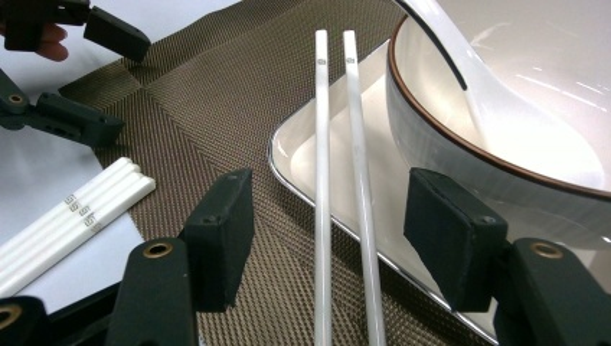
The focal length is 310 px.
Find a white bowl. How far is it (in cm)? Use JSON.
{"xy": [554, 211], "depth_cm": 7.8}
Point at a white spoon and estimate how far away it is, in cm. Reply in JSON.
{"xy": [531, 140], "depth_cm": 12.9}
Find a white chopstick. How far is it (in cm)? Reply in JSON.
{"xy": [359, 147], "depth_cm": 14.1}
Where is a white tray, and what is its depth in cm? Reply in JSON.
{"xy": [293, 140], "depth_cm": 16.8}
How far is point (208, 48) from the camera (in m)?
0.248
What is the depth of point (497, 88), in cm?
13.1
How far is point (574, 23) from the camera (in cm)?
13.1
